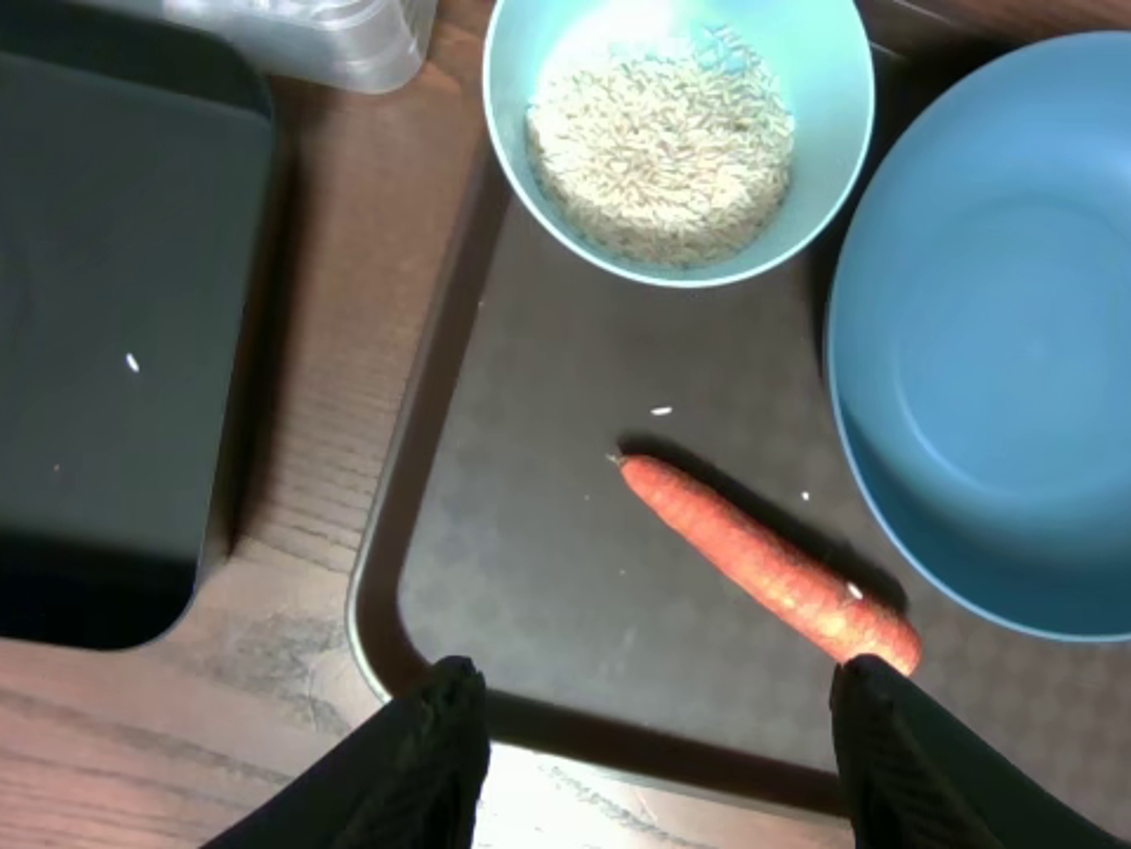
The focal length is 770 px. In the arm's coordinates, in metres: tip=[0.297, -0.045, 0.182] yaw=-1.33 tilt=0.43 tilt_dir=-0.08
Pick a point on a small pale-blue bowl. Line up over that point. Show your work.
Small pale-blue bowl: at (807, 38)
Going straight down, the gripper lands at: (576, 490)
Offset right in the image ≈ 0.072 m
Offset up in the image ≈ 0.153 m
Image right, in the arm's axes = (cos(yaw), sin(yaw)) = (cos(-1.33), sin(-1.33)) = (0.238, -0.971)
Image up, in the arm's axes = (-sin(yaw), cos(yaw)) = (0.971, 0.238)
Move = offset right * image right + offset up * image up = 0.072 * (0.238, -0.971) + 0.153 * (0.971, 0.238) = (0.166, -0.033) m
Target = tip + move = (0.297, -0.045) + (0.166, -0.033) = (0.463, -0.078) m
Distance to move = sqrt(0.166^2 + (-0.033)^2) = 0.169 m
Lined up before moving (within 0.02 m)? 0.169 >= 0.02, so no
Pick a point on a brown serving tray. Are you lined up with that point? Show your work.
Brown serving tray: at (524, 574)
Going straight down, the gripper lands at: (576, 490)
Offset right in the image ≈ -0.019 m
Offset up in the image ≈ -0.031 m
Image right, in the arm's axes = (cos(yaw), sin(yaw)) = (cos(-1.33), sin(-1.33)) = (0.238, -0.971)
Image up, in the arm's axes = (-sin(yaw), cos(yaw)) = (0.971, 0.238)
Move = offset right * image right + offset up * image up = -0.019 * (0.238, -0.971) + (-0.031) * (0.971, 0.238) = (-0.035, 0.011) m
Target = tip + move = (0.297, -0.045) + (-0.035, 0.011) = (0.262, -0.034) m
Distance to move = sqrt((-0.035)^2 + 0.011^2) = 0.037 m
Lined up (within 0.02 m)? 0.037 >= 0.02, so no
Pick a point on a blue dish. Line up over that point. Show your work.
Blue dish: at (1106, 317)
Going straight down, the gripper lands at: (576, 490)
Offset right in the image ≈ 0.205 m
Offset up in the image ≈ 0.068 m
Image right, in the arm's axes = (cos(yaw), sin(yaw)) = (cos(-1.33), sin(-1.33)) = (0.238, -0.971)
Image up, in the arm's axes = (-sin(yaw), cos(yaw)) = (0.971, 0.238)
Move = offset right * image right + offset up * image up = 0.205 * (0.238, -0.971) + 0.068 * (0.971, 0.238) = (0.115, -0.183) m
Target = tip + move = (0.297, -0.045) + (0.115, -0.183) = (0.412, -0.228) m
Distance to move = sqrt(0.115^2 + (-0.183)^2) = 0.216 m
Lined up before moving (within 0.02 m)? 0.216 >= 0.02, so no
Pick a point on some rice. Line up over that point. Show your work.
Rice: at (660, 126)
Going straight down, the gripper lands at: (576, 490)
Offset right in the image ≈ 0.026 m
Offset up in the image ≈ 0.126 m
Image right, in the arm's axes = (cos(yaw), sin(yaw)) = (cos(-1.33), sin(-1.33)) = (0.238, -0.971)
Image up, in the arm's axes = (-sin(yaw), cos(yaw)) = (0.971, 0.238)
Move = offset right * image right + offset up * image up = 0.026 * (0.238, -0.971) + 0.126 * (0.971, 0.238) = (0.129, 0.005) m
Target = tip + move = (0.297, -0.045) + (0.129, 0.005) = (0.426, -0.040) m
Distance to move = sqrt(0.129^2 + 0.005^2) = 0.129 m
Lined up before moving (within 0.02 m)? 0.129 >= 0.02, so no
